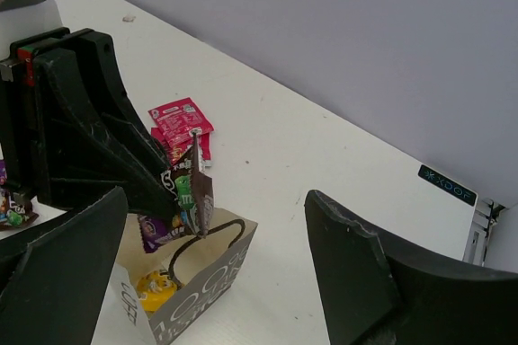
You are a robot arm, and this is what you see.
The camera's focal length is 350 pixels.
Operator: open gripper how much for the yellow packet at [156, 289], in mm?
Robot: about 31 mm
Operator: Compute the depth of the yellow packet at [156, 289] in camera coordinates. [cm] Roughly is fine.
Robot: about 30 cm
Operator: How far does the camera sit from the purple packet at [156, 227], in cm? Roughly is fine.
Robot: about 25 cm
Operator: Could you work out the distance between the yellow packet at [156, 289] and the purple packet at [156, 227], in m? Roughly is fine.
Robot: about 0.08 m
